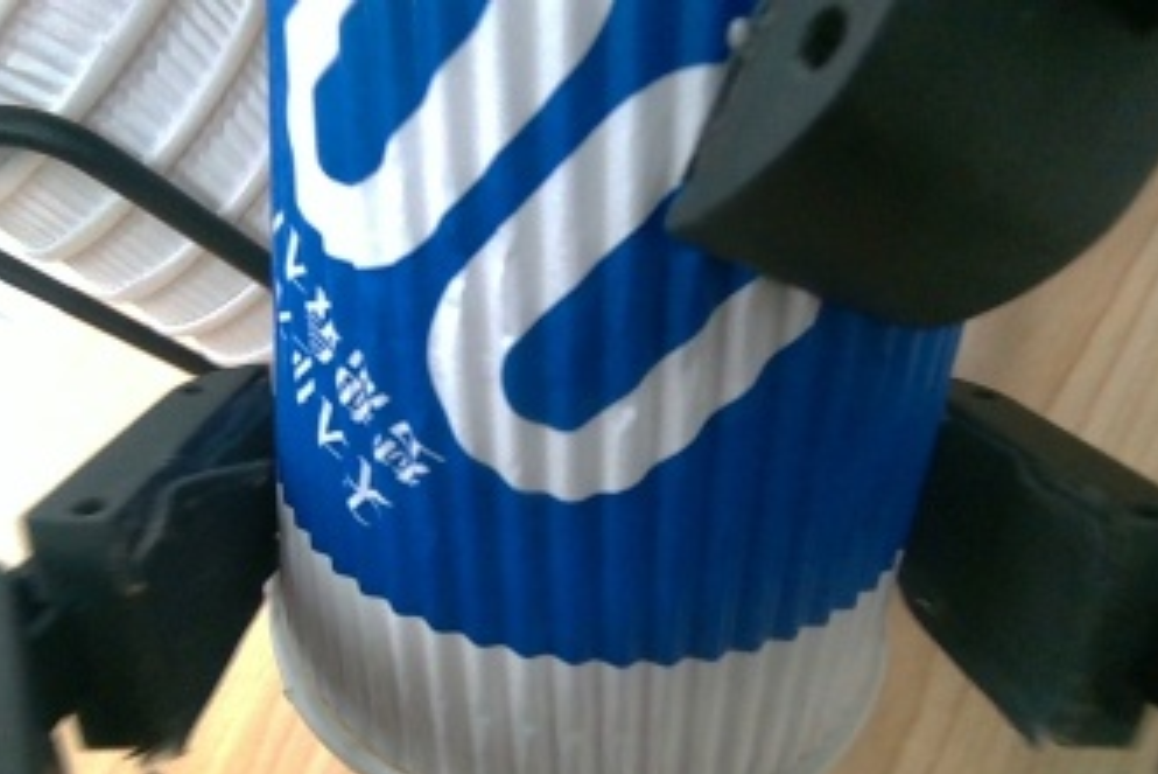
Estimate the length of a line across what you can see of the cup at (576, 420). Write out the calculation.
Real size ≈ 6.4 cm
Opposite edges: (278, 420), (939, 420)
Apparent size = 939 − 278 = 661 px
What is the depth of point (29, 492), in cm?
36.9
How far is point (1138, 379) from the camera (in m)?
0.12
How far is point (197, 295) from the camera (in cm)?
15.7
